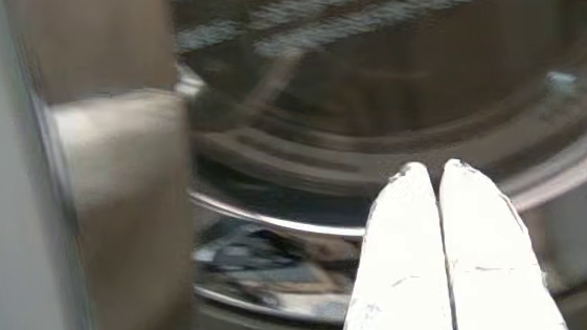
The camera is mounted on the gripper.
Estimate the camera's range to the point at column 577, row 138. [cm] Format: JSON
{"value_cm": 36.3}
How far does the point at column 284, row 117 lie from the point of view of this shot (cm)? Format: JSON
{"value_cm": 39.1}
How far off is the point at column 567, row 66 from whoever took this picture (cm)? Format: JSON
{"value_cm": 35.6}
